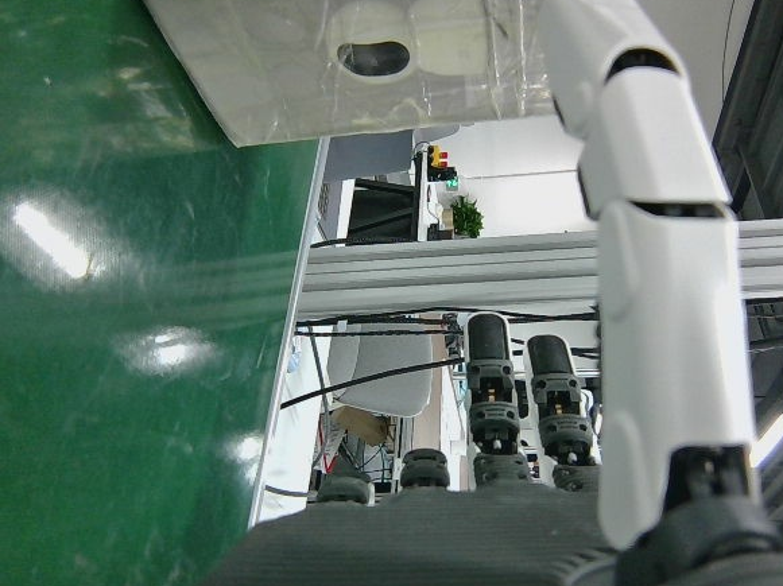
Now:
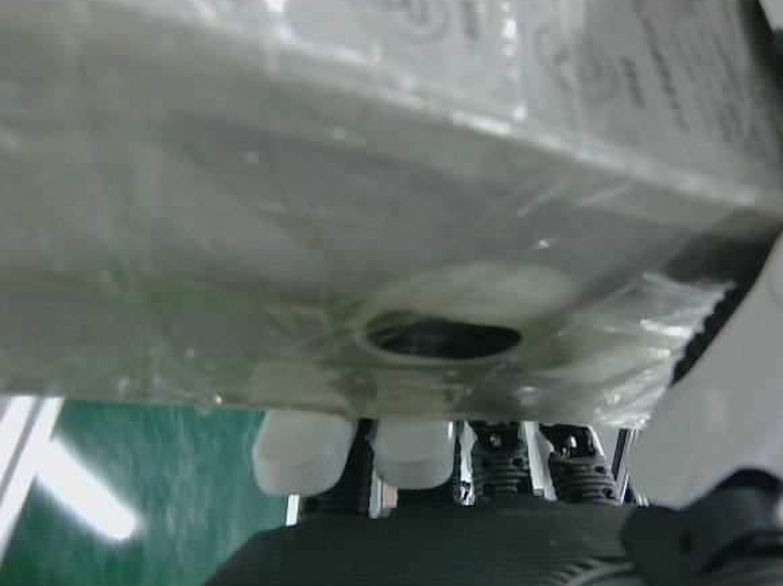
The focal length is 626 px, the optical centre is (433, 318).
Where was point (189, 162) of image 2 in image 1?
out of view
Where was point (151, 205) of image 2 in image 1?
out of view
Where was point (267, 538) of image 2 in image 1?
on the gripper
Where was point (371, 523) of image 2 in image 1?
on the gripper
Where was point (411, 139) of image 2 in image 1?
out of view
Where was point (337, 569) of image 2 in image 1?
on the gripper
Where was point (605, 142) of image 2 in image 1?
out of view
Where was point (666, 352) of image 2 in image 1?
out of view
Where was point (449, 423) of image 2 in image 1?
out of view
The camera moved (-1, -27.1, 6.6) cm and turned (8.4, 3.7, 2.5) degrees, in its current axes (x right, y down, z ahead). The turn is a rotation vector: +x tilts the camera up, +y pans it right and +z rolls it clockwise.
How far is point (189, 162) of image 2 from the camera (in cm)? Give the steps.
In image 1: out of view, so can't triangulate
Depth ~ 6.2 cm
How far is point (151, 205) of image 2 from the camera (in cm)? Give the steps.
In image 1: out of view, so can't triangulate
Depth ~ 6.8 cm
